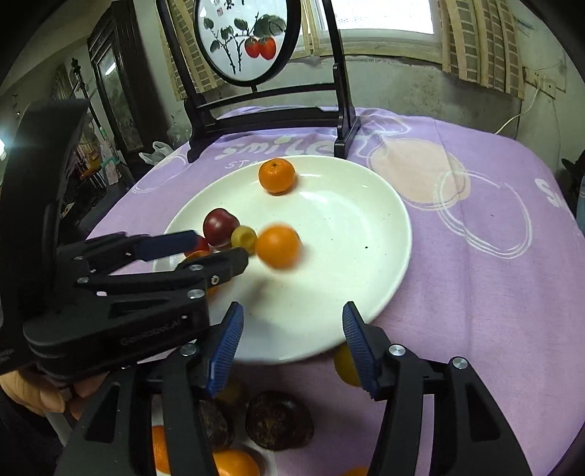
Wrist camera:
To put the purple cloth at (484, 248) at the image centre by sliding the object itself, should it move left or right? left
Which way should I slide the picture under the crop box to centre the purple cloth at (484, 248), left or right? left
